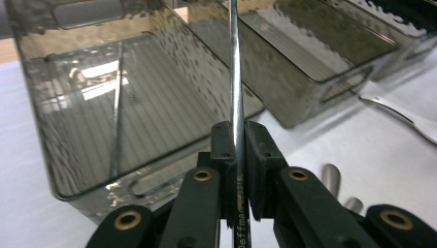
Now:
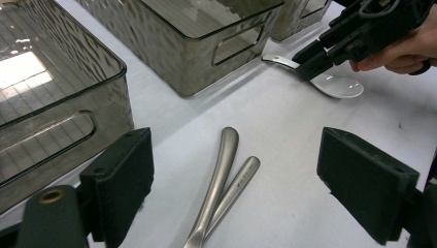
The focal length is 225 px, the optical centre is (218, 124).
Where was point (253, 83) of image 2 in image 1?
[350, 121]
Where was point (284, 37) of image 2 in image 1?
[382, 77]
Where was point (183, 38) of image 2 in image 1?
[307, 79]
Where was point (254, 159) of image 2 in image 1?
[356, 201]
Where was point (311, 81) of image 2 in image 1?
[416, 127]
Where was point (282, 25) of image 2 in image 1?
[384, 66]
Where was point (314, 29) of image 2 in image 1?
[415, 70]
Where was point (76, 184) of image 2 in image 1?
hidden
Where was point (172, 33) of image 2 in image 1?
[295, 73]
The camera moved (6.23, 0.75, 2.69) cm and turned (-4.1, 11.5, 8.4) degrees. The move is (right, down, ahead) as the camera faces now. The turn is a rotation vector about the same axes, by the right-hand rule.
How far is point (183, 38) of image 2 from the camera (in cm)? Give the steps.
In image 1: (307, 79)
Lens distortion: small
With the camera's turn undone = (307, 79) rotated by (4.1, -11.5, -8.4) degrees = (251, 56)
Shift in x = 251 − 183 = 68 px
Pixels from centre = 251 − 218 = 33 px
Depth = (focal length × move right − pixels from centre × move ahead) / shift = (225 × 6.23 − 33 × 2.69) / 68 = (1401.75 − 88.77) / 68 = 1312.98 / 68 = 19.3 cm
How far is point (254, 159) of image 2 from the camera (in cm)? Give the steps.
In image 1: (356, 201)
Lens distortion: small
With the camera's turn undone = (356, 201) rotated by (4.1, -11.5, -8.4) degrees = (306, 162)
Shift in x = 306 − 254 = 52 px
Pixels from centre = 306 − 218 = 88 px
Depth = (focal length × move right − pixels from centre × move ahead) / shift = (225 × 6.23 − 88 × 2.69) / 52 = (1401.75 − 236.72) / 52 = 1165.03 / 52 = 22.4 cm
